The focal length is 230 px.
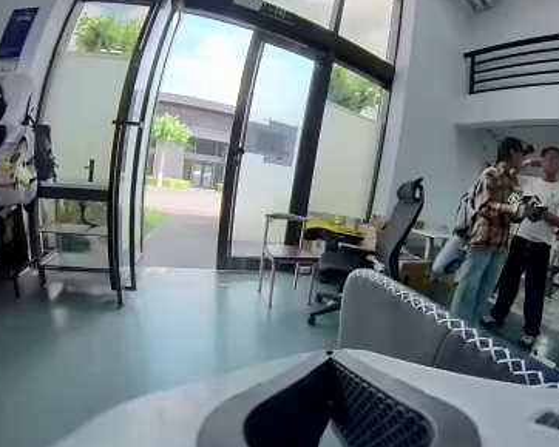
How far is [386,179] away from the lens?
8.217ft

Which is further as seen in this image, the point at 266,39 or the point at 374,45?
the point at 374,45

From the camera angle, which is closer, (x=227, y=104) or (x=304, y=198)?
(x=227, y=104)

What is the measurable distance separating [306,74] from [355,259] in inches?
76.10

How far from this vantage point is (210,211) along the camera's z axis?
7.335ft

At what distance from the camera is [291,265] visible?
255.4cm

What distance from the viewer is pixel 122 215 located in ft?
4.82

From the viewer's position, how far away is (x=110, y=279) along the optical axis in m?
1.49

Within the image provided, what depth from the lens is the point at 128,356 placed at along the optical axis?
3.297ft

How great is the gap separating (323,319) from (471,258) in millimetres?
1199

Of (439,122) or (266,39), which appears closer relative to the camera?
(266,39)

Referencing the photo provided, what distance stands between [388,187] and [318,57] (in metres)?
1.62

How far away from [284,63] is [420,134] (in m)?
1.77

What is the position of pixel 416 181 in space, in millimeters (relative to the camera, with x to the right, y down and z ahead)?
(919, -304, 1404)

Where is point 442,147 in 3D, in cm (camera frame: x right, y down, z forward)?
(211.1, -106.2, 255.1)

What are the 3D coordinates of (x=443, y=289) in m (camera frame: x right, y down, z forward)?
(1.841, 0.743, 2.159)

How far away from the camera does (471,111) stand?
234.9 centimetres

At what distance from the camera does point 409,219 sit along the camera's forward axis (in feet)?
4.26

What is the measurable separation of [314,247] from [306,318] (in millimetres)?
957

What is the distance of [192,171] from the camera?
2121 mm

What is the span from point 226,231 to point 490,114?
3505 mm
